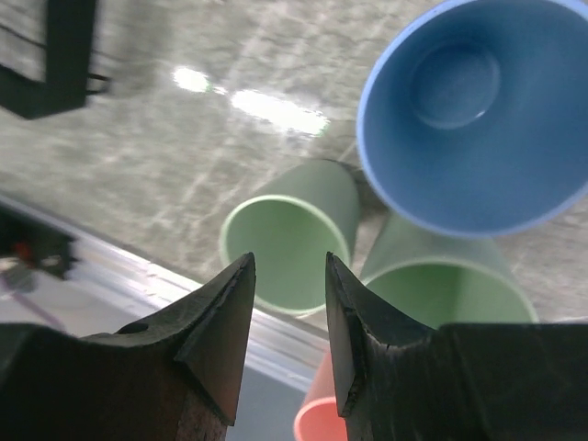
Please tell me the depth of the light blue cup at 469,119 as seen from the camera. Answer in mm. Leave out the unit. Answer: 239
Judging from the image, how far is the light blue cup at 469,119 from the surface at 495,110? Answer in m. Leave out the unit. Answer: 0.020
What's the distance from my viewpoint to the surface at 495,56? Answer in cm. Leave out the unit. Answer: 21.7
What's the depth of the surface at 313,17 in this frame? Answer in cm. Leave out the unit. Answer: 24.1
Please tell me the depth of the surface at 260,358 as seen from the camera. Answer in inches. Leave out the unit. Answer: 16.1
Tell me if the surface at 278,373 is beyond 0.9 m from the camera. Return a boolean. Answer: false
